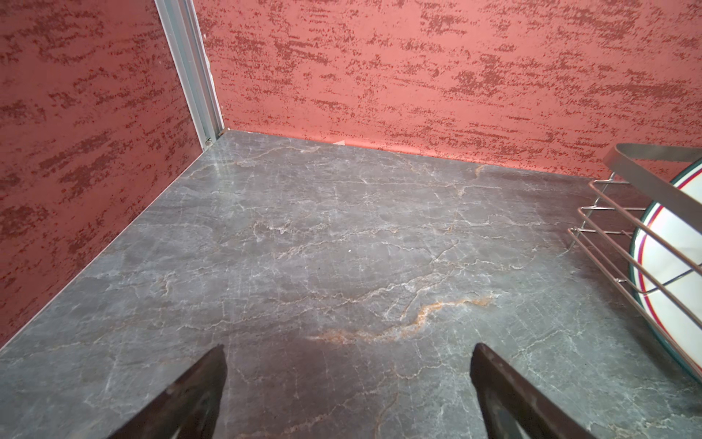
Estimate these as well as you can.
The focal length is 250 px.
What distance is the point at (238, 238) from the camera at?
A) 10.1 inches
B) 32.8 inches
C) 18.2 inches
A
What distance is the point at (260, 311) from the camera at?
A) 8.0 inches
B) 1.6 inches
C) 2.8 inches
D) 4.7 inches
A
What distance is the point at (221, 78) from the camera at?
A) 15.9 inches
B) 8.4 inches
A
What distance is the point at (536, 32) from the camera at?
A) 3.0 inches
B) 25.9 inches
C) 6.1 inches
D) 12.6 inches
D
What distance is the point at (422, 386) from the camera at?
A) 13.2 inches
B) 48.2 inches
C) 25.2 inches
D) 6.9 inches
D
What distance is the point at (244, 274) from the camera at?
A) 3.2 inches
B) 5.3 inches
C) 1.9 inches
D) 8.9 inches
D
